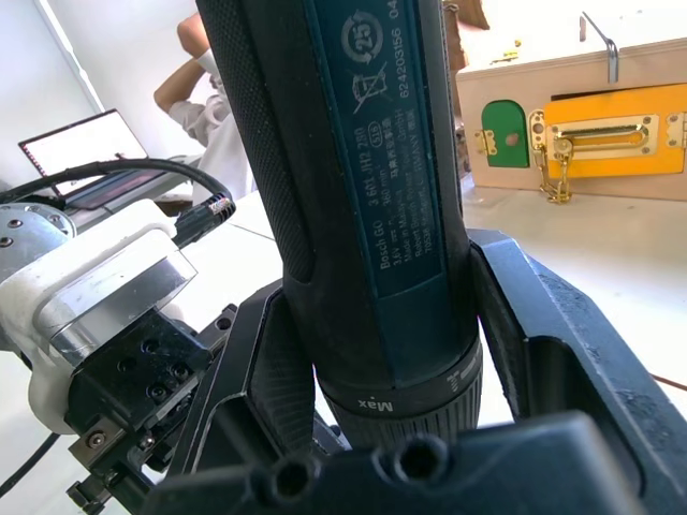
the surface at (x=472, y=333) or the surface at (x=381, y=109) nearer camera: surface at (x=381, y=109)
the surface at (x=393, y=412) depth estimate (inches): 3
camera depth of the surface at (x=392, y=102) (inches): 2
